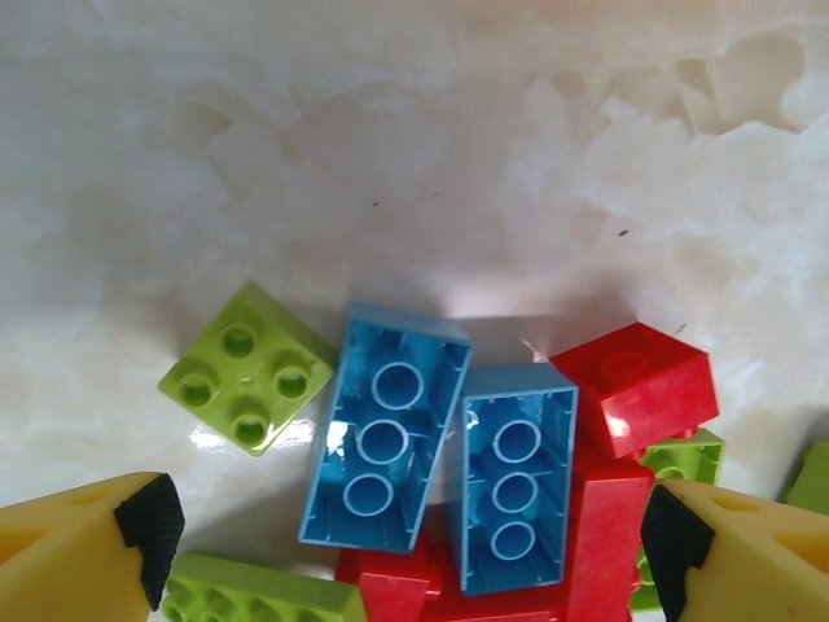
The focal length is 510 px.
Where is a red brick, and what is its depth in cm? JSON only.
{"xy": [637, 386], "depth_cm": 12.9}
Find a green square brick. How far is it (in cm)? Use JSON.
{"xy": [246, 368], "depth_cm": 12.5}
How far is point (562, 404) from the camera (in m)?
0.138
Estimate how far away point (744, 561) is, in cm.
6.7
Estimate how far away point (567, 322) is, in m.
0.156
